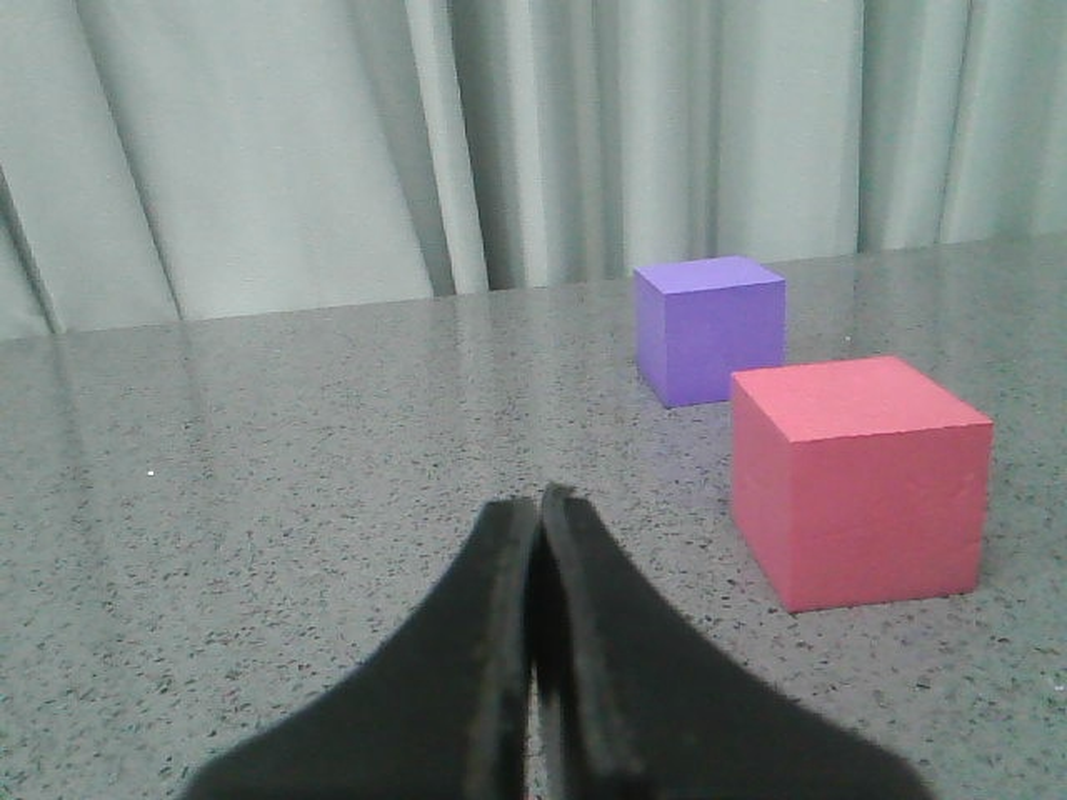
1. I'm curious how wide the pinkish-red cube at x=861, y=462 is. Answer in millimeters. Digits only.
82
